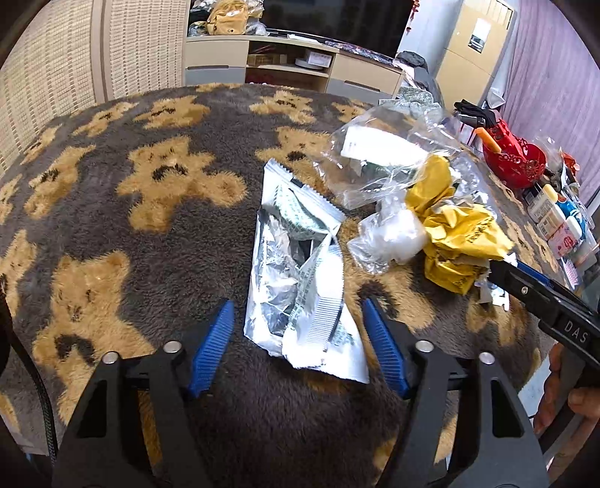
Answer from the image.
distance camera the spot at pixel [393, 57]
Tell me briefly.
Estimated at 128.8 cm.
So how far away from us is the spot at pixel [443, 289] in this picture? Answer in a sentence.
I'd say 15.3 cm.
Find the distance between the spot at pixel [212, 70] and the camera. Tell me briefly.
Around 100.1 cm.
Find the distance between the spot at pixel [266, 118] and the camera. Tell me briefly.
Close to 26.3 cm.
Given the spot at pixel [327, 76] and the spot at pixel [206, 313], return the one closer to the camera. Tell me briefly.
Closer: the spot at pixel [206, 313]
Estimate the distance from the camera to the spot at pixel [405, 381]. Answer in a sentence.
The spot at pixel [405, 381] sits about 6.1 cm away.
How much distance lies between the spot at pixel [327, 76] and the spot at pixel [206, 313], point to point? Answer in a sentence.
My estimate is 150.7 cm.
